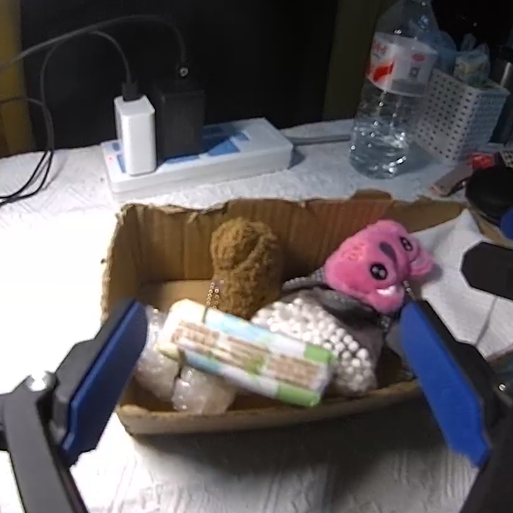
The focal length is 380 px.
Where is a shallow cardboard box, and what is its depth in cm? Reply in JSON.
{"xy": [158, 262], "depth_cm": 24.4}
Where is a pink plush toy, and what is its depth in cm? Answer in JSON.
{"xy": [371, 265], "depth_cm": 21.8}
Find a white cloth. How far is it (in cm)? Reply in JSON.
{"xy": [347, 507], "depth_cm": 15.2}
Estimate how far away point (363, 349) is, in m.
0.167
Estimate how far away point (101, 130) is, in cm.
73.2
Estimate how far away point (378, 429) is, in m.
0.193
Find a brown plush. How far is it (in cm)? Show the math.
Pixel: (247, 256)
Edges: (214, 269), (283, 268)
Size in the image = √((283 − 214)² + (269 − 268)²) = 69 px
True size ≈ 4.2 cm
Distance from the camera = focal length × true size ÷ size in the image = 380 × 4.2 ÷ 69 = 23.1 cm
